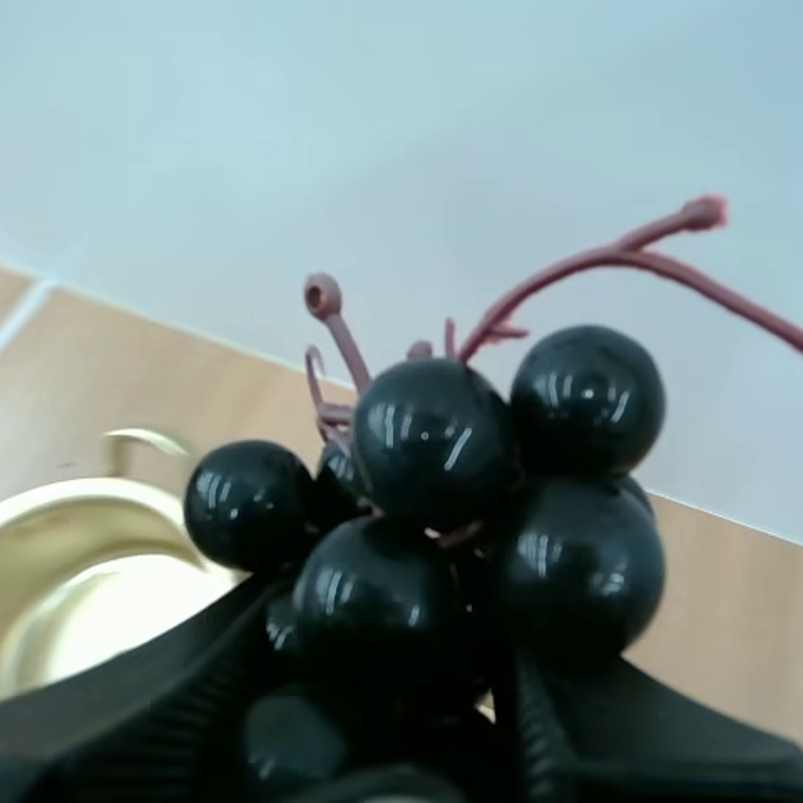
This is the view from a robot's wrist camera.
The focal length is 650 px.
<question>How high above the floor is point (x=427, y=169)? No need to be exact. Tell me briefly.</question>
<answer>Measured up from the floor, point (x=427, y=169) is at 210 mm.</answer>
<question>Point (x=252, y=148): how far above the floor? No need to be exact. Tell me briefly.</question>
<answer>Measured up from the floor, point (x=252, y=148) is at 196 mm.</answer>
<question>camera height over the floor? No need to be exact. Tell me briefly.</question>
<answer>The camera is 376 mm above the floor.</answer>
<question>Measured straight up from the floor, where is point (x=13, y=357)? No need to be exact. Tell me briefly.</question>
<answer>Point (x=13, y=357) is 0 mm above the floor.</answer>
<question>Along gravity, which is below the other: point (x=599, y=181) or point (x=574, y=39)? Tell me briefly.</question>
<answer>Of point (x=599, y=181) and point (x=574, y=39), point (x=599, y=181) is lower.</answer>
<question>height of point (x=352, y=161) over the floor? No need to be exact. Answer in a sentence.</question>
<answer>Relative to the floor, the height of point (x=352, y=161) is 204 mm.</answer>
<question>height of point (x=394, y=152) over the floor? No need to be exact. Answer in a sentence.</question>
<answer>Relative to the floor, the height of point (x=394, y=152) is 213 mm.</answer>
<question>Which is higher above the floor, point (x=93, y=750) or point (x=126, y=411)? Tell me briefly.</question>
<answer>The one that's higher is point (x=93, y=750).</answer>
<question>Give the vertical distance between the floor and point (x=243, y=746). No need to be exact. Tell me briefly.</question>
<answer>Point (x=243, y=746) is 291 mm above the floor.</answer>
